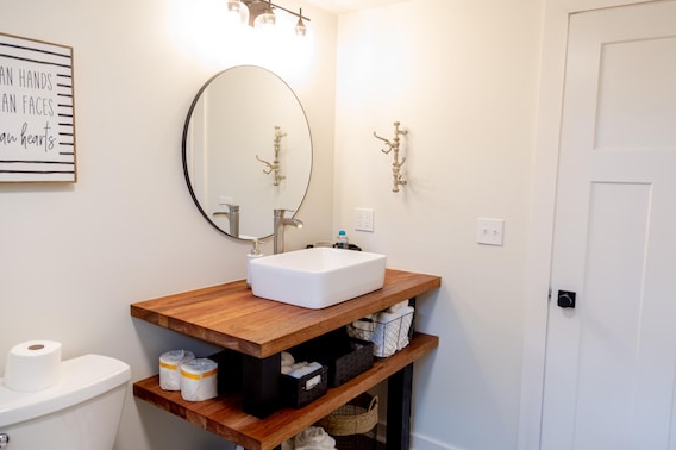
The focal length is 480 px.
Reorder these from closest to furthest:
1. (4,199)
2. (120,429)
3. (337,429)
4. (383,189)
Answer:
1. (4,199)
2. (120,429)
3. (337,429)
4. (383,189)

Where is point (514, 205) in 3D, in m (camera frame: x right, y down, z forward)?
(0.76, -0.08, 2.02)

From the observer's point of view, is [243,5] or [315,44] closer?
[243,5]

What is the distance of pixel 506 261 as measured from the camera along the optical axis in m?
2.06

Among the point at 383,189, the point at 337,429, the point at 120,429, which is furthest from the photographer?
the point at 383,189

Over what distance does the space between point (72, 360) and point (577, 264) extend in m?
1.86

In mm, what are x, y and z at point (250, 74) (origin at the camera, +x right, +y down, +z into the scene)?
(-377, -651, 2077)

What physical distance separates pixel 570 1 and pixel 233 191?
1534 mm

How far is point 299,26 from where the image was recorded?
7.12 feet

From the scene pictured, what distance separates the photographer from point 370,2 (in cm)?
231

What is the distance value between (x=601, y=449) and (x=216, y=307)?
1.63 m

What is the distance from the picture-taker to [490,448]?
2.15 metres

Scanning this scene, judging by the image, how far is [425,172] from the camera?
2.27 metres

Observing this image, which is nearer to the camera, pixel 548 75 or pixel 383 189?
pixel 548 75

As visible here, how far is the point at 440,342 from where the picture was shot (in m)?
2.28

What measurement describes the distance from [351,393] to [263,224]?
0.87 m

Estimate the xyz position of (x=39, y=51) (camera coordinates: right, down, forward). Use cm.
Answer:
(-87, -50, 141)

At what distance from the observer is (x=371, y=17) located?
2383mm

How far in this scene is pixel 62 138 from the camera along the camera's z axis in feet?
4.84

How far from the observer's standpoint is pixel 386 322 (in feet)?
6.41

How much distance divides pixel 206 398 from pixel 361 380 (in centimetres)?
56

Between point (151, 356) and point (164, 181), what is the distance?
0.65m

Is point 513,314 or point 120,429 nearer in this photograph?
point 120,429
